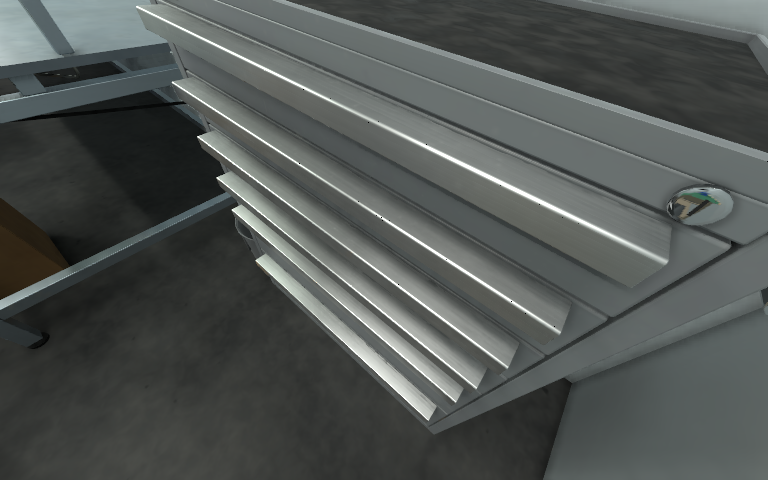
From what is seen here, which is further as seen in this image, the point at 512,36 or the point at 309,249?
the point at 309,249

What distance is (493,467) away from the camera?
2.503 feet

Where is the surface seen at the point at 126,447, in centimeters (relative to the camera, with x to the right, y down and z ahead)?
(-69.4, 55.9, 72.5)

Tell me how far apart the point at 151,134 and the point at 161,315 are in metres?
1.35

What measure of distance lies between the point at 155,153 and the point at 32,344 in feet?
3.65

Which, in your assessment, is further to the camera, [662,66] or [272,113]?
[272,113]

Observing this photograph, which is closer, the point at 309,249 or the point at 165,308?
the point at 309,249

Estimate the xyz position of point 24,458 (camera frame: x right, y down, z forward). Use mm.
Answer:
(-928, 564, 694)

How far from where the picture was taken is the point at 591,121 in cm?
14.2

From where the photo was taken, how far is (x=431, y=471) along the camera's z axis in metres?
0.75

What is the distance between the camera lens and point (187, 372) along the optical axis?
33.54 inches

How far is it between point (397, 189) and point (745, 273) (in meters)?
0.23

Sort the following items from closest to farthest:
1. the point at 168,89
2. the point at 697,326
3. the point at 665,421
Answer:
the point at 665,421 < the point at 697,326 < the point at 168,89

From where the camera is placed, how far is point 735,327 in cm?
51.9

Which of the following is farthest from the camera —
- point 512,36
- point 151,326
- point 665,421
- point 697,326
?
point 151,326

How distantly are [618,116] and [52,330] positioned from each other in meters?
1.49

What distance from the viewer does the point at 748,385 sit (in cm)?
43.8

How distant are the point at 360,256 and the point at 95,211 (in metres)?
1.60

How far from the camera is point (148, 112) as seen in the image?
185.1 cm

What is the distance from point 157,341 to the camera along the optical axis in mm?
904

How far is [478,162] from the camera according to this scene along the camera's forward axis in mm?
169

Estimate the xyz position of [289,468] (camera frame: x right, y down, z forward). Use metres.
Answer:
(-0.255, 0.616, 0.725)

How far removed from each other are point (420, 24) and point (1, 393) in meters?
1.41
